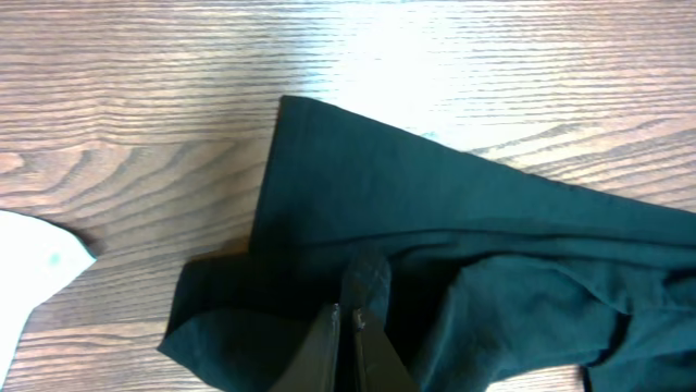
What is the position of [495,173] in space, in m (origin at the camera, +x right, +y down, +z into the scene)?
(0.105, -0.017, 0.254)

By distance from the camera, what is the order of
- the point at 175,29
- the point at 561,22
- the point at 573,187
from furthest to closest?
1. the point at 573,187
2. the point at 561,22
3. the point at 175,29

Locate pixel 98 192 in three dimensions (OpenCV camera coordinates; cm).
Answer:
(-16.4, -0.3, 22.9)

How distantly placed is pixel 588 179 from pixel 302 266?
225 mm

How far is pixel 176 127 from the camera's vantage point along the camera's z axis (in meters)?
0.226

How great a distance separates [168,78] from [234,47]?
0.046m

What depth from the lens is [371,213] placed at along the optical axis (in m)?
0.250

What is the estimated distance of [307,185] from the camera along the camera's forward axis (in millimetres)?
243

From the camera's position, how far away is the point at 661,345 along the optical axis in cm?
27.8

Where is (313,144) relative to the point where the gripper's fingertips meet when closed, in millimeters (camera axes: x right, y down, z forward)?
(-23, -69, 142)

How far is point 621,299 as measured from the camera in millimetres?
265

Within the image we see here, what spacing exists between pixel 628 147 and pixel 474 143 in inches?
4.84

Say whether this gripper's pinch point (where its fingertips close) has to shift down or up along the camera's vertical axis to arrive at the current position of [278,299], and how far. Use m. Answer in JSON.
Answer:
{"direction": "down", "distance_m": 0.039}

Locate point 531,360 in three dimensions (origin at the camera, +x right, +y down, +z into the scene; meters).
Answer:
(0.136, 0.123, 0.262)

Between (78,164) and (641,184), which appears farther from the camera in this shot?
(641,184)

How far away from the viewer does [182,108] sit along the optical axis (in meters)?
0.224

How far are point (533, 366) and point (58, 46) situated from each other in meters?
0.388

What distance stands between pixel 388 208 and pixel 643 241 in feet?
0.693

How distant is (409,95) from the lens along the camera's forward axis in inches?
9.40

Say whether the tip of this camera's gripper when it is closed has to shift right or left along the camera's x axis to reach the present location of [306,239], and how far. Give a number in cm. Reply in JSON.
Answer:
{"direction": "left", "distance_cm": 2.9}

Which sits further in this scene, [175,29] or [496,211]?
[496,211]

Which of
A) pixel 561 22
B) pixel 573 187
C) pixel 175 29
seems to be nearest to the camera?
pixel 175 29

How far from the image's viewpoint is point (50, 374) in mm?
251

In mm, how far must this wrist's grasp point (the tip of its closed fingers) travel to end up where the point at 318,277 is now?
160

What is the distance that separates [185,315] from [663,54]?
1.273 feet

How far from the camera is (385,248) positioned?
256mm

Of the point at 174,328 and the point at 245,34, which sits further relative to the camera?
the point at 174,328
